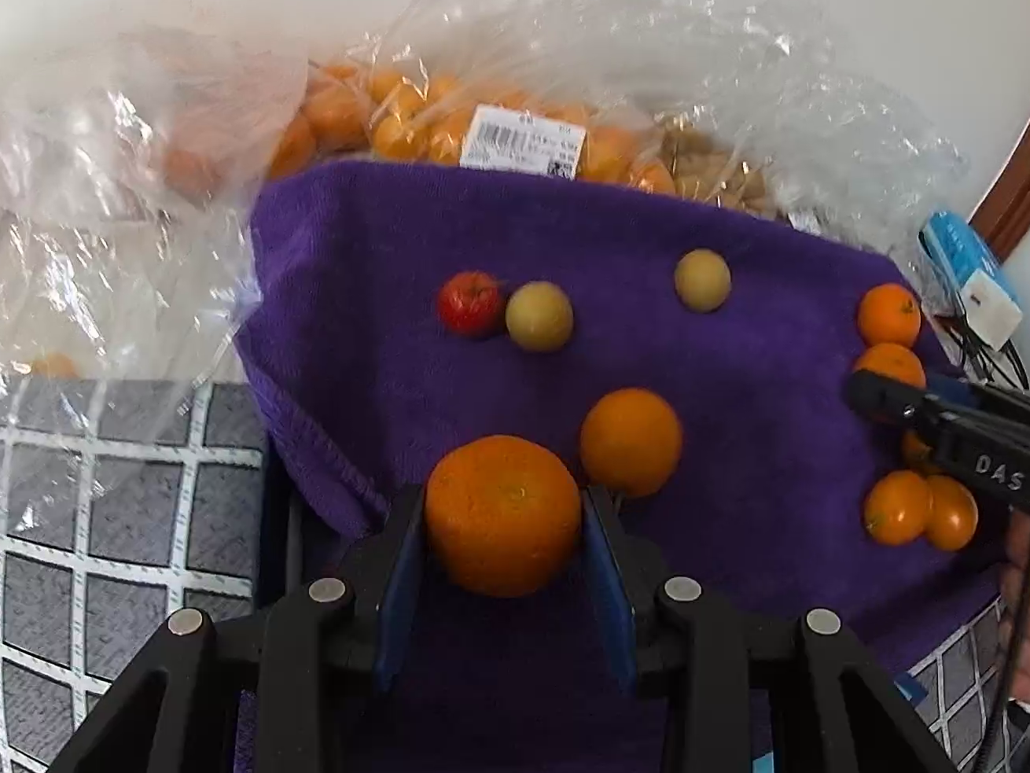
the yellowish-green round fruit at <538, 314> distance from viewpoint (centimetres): 16
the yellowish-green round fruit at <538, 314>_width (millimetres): 24
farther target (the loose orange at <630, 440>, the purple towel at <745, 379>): purple towel
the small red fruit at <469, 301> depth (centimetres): 16
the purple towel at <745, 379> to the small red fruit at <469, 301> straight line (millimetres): 120
